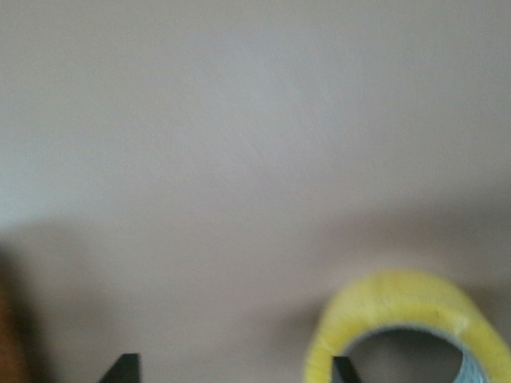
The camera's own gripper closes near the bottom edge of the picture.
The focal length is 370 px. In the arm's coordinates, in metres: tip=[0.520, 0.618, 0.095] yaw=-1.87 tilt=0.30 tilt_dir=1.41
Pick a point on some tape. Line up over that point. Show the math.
Tape: pixel (406, 299)
Where the gripper would land: (288, 297)
Error right in the image ~ 0.071 m
Error up in the image ~ 0.025 m
Image right, in the arm's axes = (cos(yaw), sin(yaw)) = (cos(-1.87), sin(-1.87)) = (-0.295, -0.956)
Image up, in the arm's axes = (-sin(yaw), cos(yaw)) = (0.956, -0.295)
Move = error right * image right + error up * image up = 0.071 * (-0.295, -0.956) + 0.025 * (0.956, -0.295) = (0.003, -0.075) m
Goal = tip + move = (0.520, 0.618) + (0.003, -0.075) = (0.523, 0.543) m
Distance to move = sqrt(0.003**2 + (-0.075)**2) = 0.075 m
Lined up before moving (within 0.02 m)? 0.075 >= 0.02, so no
